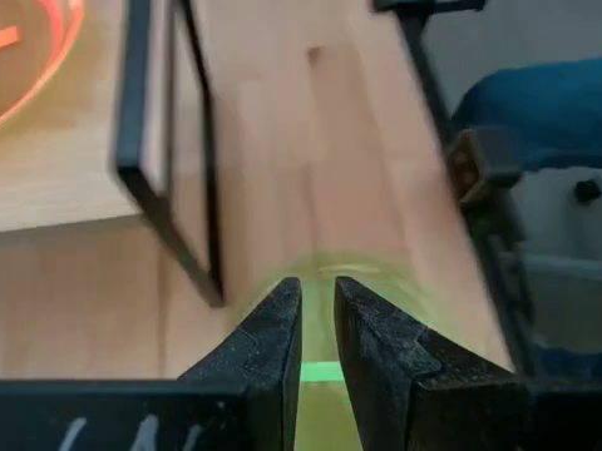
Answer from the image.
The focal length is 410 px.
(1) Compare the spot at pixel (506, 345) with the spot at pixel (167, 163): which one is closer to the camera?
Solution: the spot at pixel (167, 163)
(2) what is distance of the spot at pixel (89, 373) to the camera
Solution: 0.272 m
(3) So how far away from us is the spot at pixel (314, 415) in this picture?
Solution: 0.261 m
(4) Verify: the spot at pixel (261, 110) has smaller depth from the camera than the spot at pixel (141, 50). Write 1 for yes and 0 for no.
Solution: 0
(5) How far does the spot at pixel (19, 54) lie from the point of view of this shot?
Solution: 0.199 m
